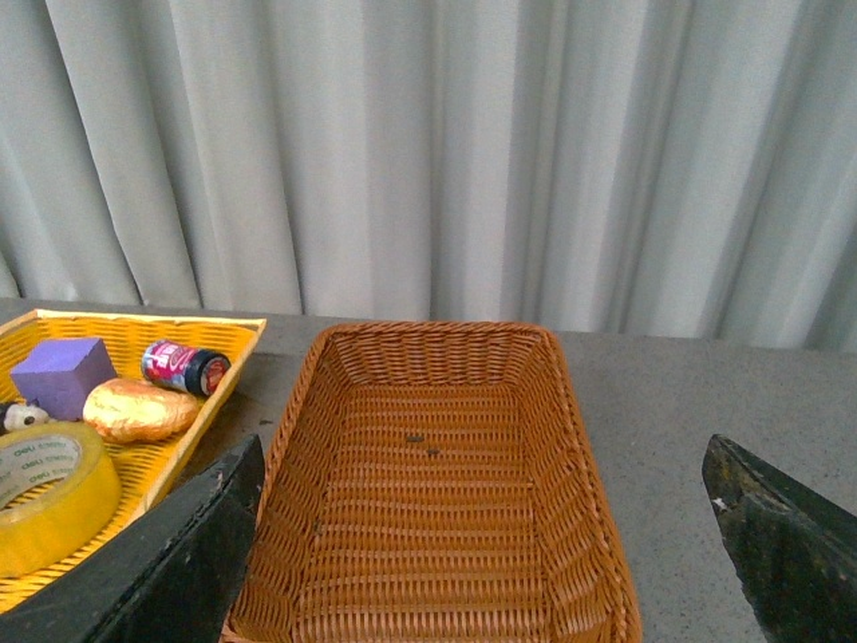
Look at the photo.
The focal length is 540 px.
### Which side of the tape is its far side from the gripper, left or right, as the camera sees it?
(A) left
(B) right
(A)

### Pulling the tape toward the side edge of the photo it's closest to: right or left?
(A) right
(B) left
(B)

